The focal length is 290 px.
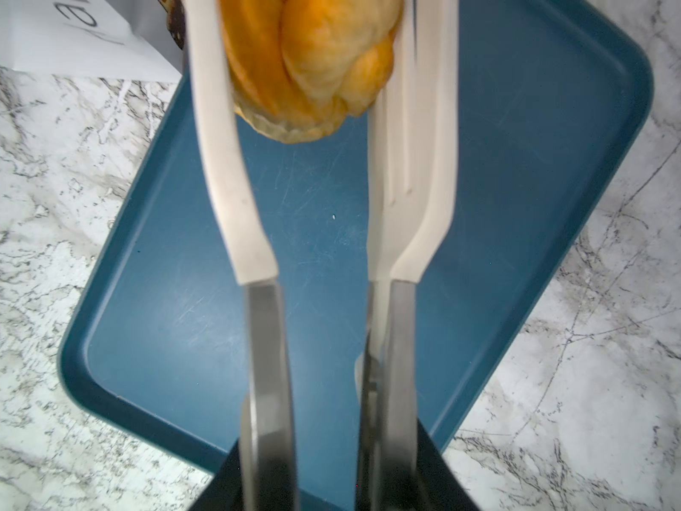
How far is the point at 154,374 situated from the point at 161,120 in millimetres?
162

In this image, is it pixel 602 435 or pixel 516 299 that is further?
pixel 602 435

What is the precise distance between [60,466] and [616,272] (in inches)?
17.30

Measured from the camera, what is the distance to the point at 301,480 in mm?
224

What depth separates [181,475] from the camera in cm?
22.3

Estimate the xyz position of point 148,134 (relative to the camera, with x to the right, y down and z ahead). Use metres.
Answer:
(-0.127, -0.075, 0.185)

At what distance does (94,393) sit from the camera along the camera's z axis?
0.663 feet

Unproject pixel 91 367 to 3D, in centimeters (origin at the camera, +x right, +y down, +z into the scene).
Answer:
(-17.7, 7.4, 20.2)

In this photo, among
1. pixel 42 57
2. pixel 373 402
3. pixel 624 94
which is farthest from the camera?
pixel 624 94

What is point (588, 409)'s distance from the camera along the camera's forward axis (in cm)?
23.6

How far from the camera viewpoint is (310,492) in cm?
22.6

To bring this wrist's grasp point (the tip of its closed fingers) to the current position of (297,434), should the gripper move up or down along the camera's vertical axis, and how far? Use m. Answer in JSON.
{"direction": "down", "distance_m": 0.077}

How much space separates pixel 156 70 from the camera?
16.3cm

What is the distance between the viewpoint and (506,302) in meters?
0.211

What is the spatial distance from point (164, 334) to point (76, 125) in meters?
0.141

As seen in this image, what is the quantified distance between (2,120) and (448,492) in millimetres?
295

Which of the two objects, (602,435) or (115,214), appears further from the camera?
(602,435)

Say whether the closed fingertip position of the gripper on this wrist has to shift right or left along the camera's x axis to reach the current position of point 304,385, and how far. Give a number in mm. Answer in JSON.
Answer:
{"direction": "left", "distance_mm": 24}

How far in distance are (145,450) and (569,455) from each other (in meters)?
0.334

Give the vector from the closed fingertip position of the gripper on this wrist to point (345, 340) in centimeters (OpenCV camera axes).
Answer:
(0.6, 0.9, 11.1)

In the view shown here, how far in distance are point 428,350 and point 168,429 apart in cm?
19.7

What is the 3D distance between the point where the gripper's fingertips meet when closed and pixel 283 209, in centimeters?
12.7

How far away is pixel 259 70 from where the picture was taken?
0.228ft

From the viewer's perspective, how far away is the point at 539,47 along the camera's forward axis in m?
0.184

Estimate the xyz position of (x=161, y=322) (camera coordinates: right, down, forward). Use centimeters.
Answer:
(-12.5, 4.3, 19.9)

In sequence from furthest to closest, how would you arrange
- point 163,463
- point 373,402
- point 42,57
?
point 163,463 → point 42,57 → point 373,402

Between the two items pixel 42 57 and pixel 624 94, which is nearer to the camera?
pixel 42 57
